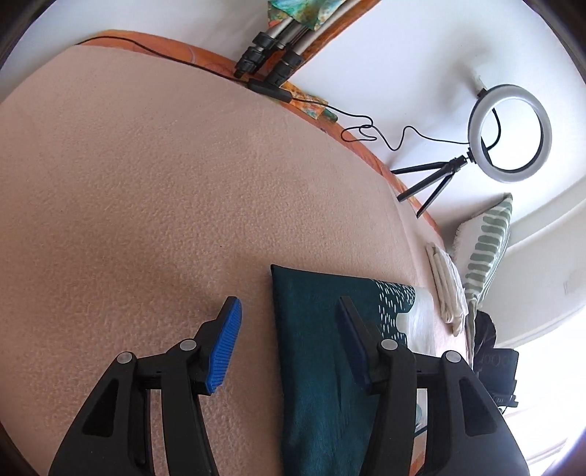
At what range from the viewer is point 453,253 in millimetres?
774

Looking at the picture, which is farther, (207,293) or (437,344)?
(437,344)

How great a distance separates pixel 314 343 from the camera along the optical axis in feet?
0.463

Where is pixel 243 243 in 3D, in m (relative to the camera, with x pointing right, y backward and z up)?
(-0.032, -0.152, -0.001)

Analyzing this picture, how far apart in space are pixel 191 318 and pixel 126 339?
0.129 feet

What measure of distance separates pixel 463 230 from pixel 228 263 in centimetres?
101.0

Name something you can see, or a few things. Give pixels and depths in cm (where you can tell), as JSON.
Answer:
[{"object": "striped cushion", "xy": [487, 249]}, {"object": "small tripod", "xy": [509, 132]}, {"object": "pink blanket", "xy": [164, 182], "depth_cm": 13.0}]

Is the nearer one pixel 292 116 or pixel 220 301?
pixel 220 301

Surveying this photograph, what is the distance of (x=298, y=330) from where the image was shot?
0.138m

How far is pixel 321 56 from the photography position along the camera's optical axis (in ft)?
0.908

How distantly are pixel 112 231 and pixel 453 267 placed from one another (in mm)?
731

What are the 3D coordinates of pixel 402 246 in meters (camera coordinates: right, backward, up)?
(0.190, -0.345, -0.007)

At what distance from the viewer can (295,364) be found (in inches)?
4.98

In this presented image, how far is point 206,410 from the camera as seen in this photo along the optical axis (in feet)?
0.293

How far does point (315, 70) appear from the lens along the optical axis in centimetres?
30.4

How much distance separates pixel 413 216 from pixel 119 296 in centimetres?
57.7

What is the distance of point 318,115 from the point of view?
34.6cm

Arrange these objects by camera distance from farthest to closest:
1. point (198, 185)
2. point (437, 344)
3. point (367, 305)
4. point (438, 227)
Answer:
point (438, 227), point (437, 344), point (367, 305), point (198, 185)
